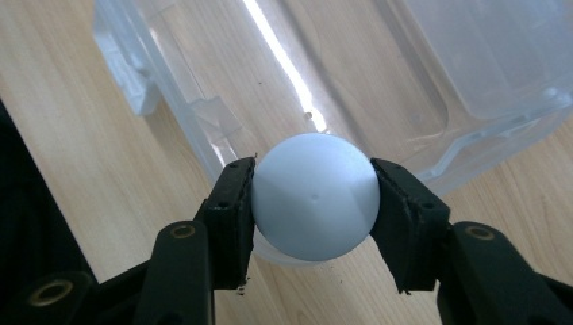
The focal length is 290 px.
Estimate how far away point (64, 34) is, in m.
0.248
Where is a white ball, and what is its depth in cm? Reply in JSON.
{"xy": [315, 179], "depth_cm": 8.4}
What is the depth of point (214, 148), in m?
0.244
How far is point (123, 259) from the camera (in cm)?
24.1
